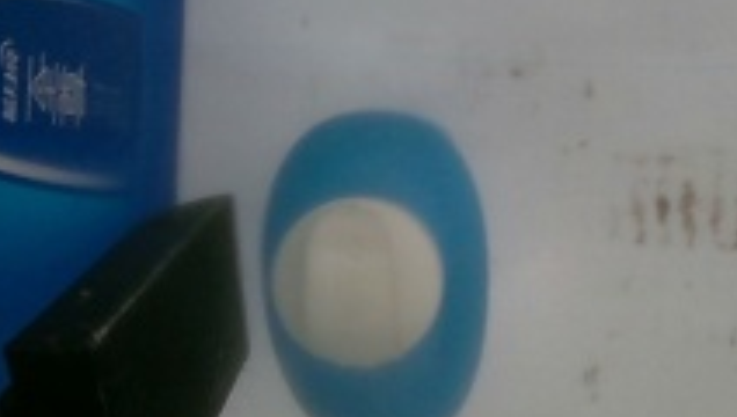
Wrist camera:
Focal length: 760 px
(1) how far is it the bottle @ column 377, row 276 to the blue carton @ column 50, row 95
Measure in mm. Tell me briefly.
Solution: 139 mm or so.
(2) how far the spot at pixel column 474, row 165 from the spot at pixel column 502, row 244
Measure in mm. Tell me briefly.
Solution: Best guess: 37 mm.
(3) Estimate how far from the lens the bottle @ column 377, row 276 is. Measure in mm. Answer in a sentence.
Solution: It's roughly 138 mm from the lens.
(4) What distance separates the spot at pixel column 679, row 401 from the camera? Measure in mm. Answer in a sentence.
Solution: The camera is 322 mm from the spot at pixel column 679, row 401.
